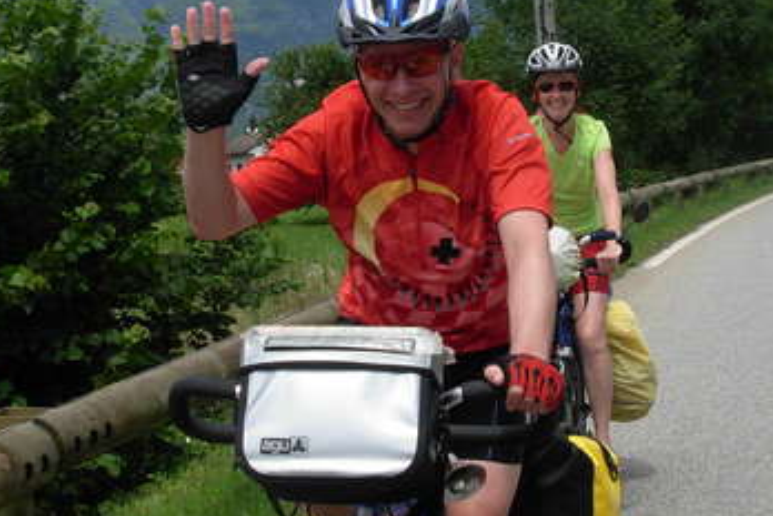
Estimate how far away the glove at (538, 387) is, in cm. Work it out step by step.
Edge pixels: (535, 356), (535, 412)
Physical size ≈ 8.2 cm
Size in the image = 412 - 356 = 56 px
Focal length ≈ 1460 px
Distance = focal length * physical size / size in the image = 1460 * 8.2 / 56 = 213.8 cm
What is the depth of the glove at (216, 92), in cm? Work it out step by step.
Edge pixels: (208, 41), (208, 131)
Physical size ≈ 13.7 cm
Size in the image = 131 - 41 = 90 px
Distance = focal length * physical size / size in the image = 1460 * 13.7 / 90 = 222.2 cm
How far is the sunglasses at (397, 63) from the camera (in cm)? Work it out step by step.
Edge pixels: (356, 62), (450, 54)
Physical size ≈ 15.4 cm
Size in the image = sqrt((450 - 356)^2 + (62 - 54)^2) = 94 px
Distance = focal length * physical size / size in the image = 1460 * 15.4 / 94 = 239.2 cm
